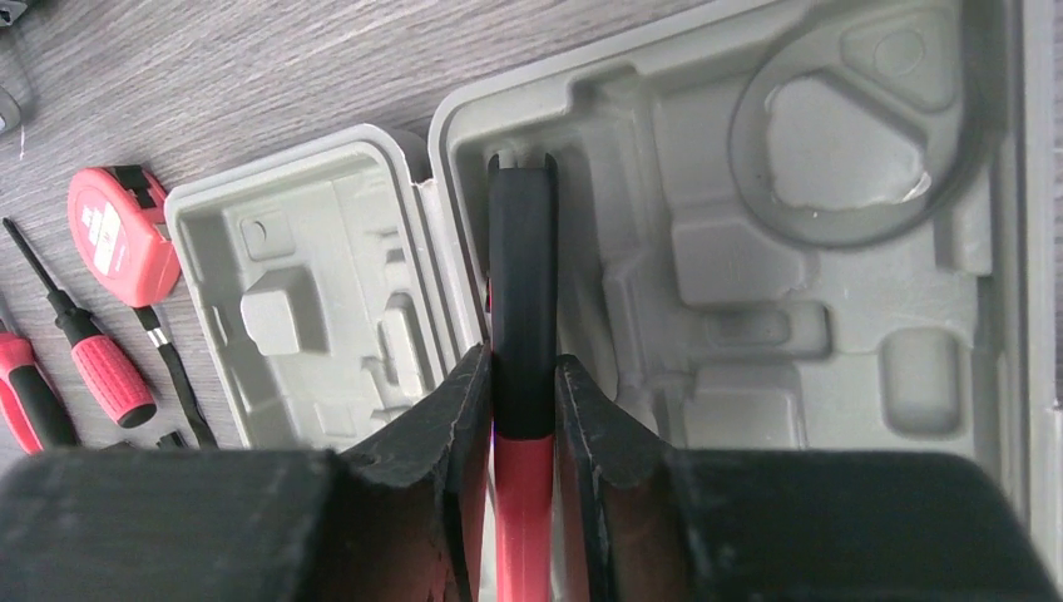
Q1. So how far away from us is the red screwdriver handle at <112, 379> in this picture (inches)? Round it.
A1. 11 inches

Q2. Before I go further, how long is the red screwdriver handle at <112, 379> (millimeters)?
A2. 58 millimeters

